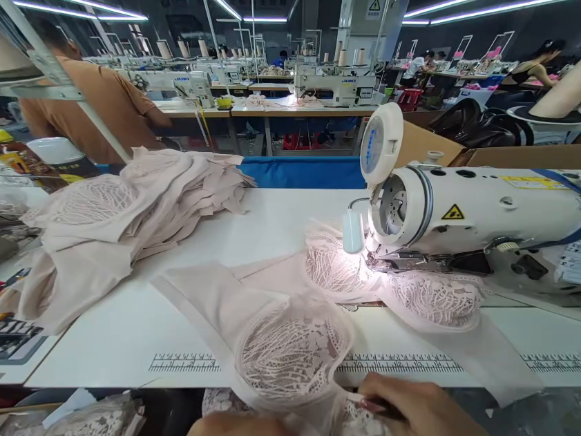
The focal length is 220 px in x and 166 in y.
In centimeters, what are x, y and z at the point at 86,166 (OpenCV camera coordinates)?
(-41.6, -13.9, 47.1)

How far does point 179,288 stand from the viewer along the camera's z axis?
1.176ft

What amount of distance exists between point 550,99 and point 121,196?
0.754m

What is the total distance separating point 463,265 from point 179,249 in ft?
1.832

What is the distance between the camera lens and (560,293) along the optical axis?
33.3 cm

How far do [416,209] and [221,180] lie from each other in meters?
0.415

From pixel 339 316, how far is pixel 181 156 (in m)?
0.487

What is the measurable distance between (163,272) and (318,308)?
27.9 cm

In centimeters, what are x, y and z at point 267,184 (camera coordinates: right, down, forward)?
(-8.6, -16.8, 85.7)

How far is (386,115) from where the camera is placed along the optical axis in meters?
0.231

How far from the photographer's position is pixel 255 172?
842 mm

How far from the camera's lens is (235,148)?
2094 mm

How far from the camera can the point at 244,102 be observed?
162.4 cm

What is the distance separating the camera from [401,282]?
0.351 meters

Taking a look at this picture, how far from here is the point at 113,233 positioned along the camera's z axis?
326mm

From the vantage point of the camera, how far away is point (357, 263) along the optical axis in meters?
0.370

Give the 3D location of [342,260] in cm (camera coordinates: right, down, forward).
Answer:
(9.1, 9.8, 36.6)

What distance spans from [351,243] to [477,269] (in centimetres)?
31.1
